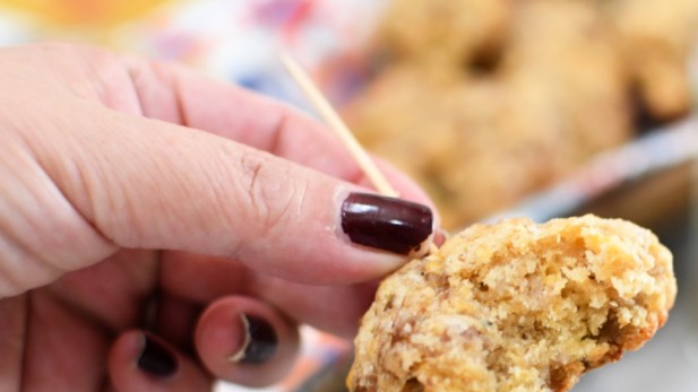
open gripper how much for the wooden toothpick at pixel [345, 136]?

0.2cm

